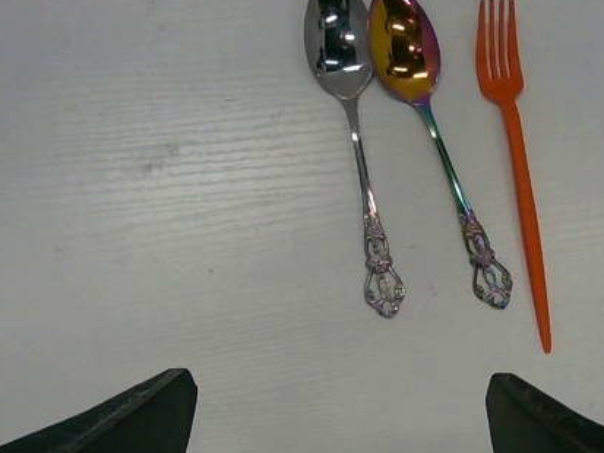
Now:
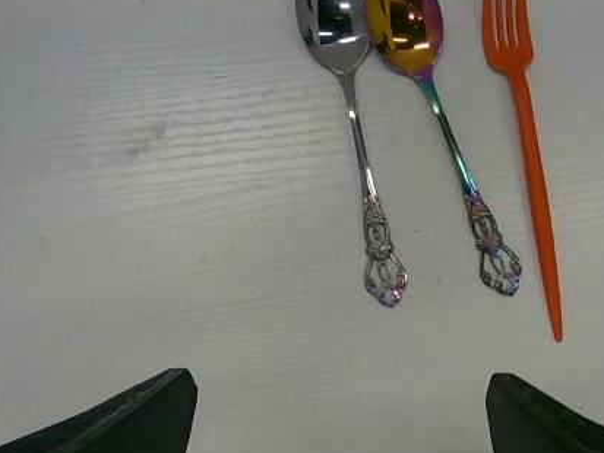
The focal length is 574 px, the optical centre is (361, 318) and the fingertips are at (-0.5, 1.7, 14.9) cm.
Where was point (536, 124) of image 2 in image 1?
[526, 149]
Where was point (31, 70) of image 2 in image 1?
[54, 90]
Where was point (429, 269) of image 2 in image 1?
[425, 282]
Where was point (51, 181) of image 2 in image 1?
[70, 194]
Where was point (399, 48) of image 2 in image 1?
[400, 77]
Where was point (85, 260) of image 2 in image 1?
[98, 269]
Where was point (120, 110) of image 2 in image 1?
[137, 128]
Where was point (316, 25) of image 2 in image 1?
[323, 54]
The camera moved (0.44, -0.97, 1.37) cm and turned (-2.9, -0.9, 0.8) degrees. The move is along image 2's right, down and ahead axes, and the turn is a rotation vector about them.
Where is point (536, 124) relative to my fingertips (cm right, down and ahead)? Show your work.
In image 1: (526, 149)
Lens distortion: small
With the camera's turn undone = (526, 149) rotated by (2.9, 0.9, -0.8) degrees = (536, 114)
Shift in y = 114 - 124 = -10 px
Pixels from centre = 114 - 318 = -204 px
Depth = (focal length · move down - pixels from centre · move ahead) / shift = (574 · (-0.97) - (-204) · 1.37) / (-10) = (-556.78 - (-279.48)) / (-10) = -277.3 / (-10) = 27.7 cm
Right of the camera ≈ 8.6 cm
Down from the camera ≈ -9.5 cm
Offset = (right, down, depth) - fingertips = (8.6, -9.5, 27.7) - (-0.5, 1.7, 14.9) = (9.1, -11.2, 12.8) cm
Would closing now pinch that exact spot? no
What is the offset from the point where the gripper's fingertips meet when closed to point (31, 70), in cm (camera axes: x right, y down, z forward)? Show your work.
In image 1: (54, 90)
Lens distortion: small
With the camera's turn undone = (54, 90) rotated by (2.9, 0.9, -0.8) degrees = (56, 62)
Shift in x = 56 - 31 = 25 px
Pixels from centre = 56 - 361 = -305 px
Depth = (focal length · move right - pixels from centre · move ahead) / shift = (574 · 0.44 - (-305) · 1.37) / 25 = (252.56 - (-417.85)) / 25 = 670.41 / 25 = 26.8 cm
Right of the camera ≈ -15.6 cm
Down from the camera ≈ -11.8 cm
Offset = (right, down, depth) - fingertips = (-15.6, -11.8, 26.8) - (-0.5, 1.7, 14.9) = (-15.1, -13.5, 11.9) cm
Would closing now pinch that exact spot? no
